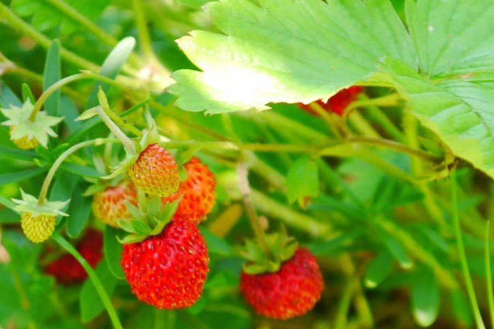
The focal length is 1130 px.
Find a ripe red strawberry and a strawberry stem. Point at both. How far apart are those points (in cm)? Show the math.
Ripe red strawberry: pixel (167, 266), depth ≈ 17.6 cm
Strawberry stem: pixel (250, 206), depth ≈ 20.0 cm
Difference in the image plane ≈ 1.8 cm
Depth difference = 20.0 - 17.6 = 2.4 cm
Distance = √(difference in the image plane² + depth difference²) = √(1.8² + 2.4²) = 3.0 cm
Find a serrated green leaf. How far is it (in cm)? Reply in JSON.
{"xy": [289, 46], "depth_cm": 18.0}
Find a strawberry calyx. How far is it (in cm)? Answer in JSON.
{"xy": [147, 219], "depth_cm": 18.2}
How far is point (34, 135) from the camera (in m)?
0.18
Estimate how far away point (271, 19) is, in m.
0.18
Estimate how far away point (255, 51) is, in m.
0.18
